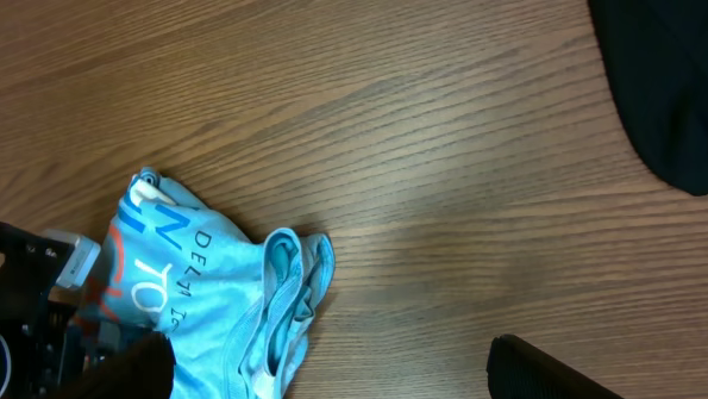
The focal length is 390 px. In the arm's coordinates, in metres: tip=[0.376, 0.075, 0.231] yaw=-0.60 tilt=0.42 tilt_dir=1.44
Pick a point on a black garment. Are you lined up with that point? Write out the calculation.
Black garment: pixel (655, 31)
Going straight down, the gripper lands at: (386, 238)
Error right in the image ≈ 0.186 m
Error up in the image ≈ 0.154 m
Image right, in the arm's axes = (cos(yaw), sin(yaw)) = (cos(-0.60), sin(-0.60)) = (0.825, -0.565)
Image up, in the arm's axes = (-sin(yaw), cos(yaw)) = (0.565, 0.825)
Move = error right × image right + error up × image up = 0.186 × (0.825, -0.565) + 0.154 × (0.565, 0.825) = (0.240, 0.022) m
New position = tip + move = (0.376, 0.075) + (0.240, 0.022) = (0.616, 0.097) m
Distance to move = √(0.240² + 0.022²) = 0.241 m
Lined up (within 0.02 m)? 0.241 ≥ 0.02, so no
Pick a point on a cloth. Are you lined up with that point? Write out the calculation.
Cloth: pixel (226, 292)
Going straight down, the gripper lands at: (386, 238)
Error right in the image ≈ -0.123 m
Error up in the image ≈ -0.042 m
Image right, in the arm's axes = (cos(yaw), sin(yaw)) = (cos(-0.60), sin(-0.60)) = (0.825, -0.565)
Image up, in the arm's axes = (-sin(yaw), cos(yaw)) = (0.565, 0.825)
Move = error right × image right + error up × image up = -0.123 × (0.825, -0.565) + (-0.042) × (0.565, 0.825) = (-0.125, 0.035) m
New position = tip + move = (0.376, 0.075) + (-0.125, 0.035) = (0.251, 0.110) m
Distance to move = √((-0.125)² + 0.035²) = 0.130 m
Lined up (within 0.02 m)? 0.130 ≥ 0.02, so no
